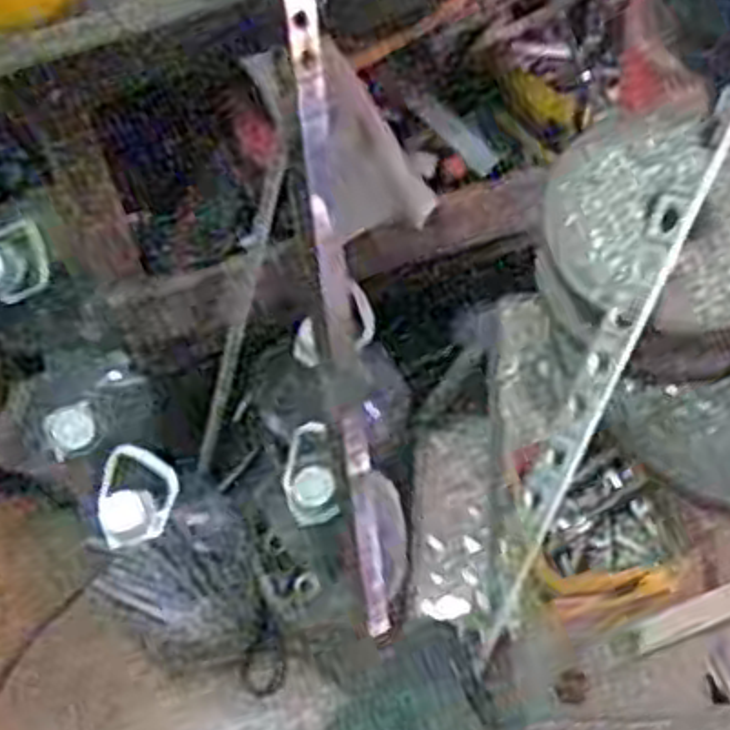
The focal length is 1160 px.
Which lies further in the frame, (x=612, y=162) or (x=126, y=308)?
(x=126, y=308)

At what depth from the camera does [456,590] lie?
3.945ft

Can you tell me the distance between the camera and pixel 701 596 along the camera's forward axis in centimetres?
86.0

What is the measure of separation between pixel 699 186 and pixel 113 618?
0.98 metres

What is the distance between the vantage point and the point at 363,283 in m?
1.11

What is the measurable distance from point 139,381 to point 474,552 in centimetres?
39.9

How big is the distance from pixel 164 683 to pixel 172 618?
83mm

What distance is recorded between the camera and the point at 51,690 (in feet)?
4.40

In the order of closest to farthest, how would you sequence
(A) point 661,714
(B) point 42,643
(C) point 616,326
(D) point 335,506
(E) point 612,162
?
1. (C) point 616,326
2. (E) point 612,162
3. (A) point 661,714
4. (D) point 335,506
5. (B) point 42,643

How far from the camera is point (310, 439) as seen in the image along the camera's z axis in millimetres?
1047

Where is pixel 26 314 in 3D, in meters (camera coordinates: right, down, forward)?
(-0.345, -0.050, 1.242)

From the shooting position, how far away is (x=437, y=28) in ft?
3.50

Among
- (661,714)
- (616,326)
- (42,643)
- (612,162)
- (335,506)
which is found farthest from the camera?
(42,643)

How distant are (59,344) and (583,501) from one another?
24.48 inches

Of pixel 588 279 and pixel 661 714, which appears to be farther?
pixel 661 714

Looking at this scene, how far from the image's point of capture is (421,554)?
1.18 meters

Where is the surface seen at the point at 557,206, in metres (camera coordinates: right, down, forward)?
(0.089, -0.073, 0.537)

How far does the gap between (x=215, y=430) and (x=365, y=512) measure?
8.20 inches

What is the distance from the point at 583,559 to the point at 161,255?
18.54 inches

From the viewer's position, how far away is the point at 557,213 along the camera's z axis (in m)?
0.54

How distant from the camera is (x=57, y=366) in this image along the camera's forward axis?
126.1 cm

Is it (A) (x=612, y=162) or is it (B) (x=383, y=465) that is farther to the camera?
(B) (x=383, y=465)

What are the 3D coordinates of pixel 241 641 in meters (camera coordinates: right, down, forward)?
(-0.143, 0.321, 1.345)
